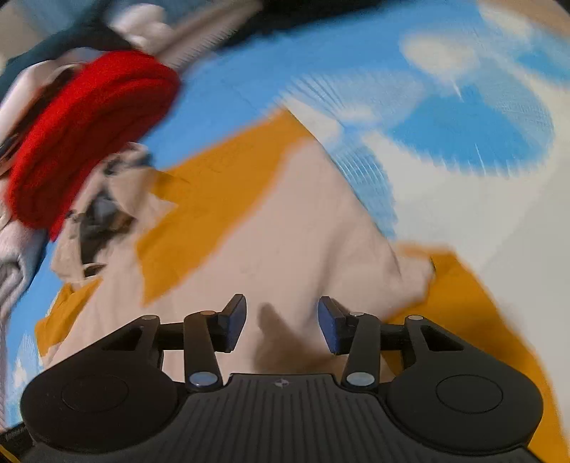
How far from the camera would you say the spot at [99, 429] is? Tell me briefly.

Estimated at 3.2 cm.

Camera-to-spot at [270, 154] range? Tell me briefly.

Approximately 27.0 cm.

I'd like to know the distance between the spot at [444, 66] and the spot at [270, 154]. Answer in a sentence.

The distance is about 25.9 cm.

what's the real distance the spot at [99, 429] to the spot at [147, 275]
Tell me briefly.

Just about 25.4 cm.

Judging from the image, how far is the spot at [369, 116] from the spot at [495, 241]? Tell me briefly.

Around 17.9 cm.

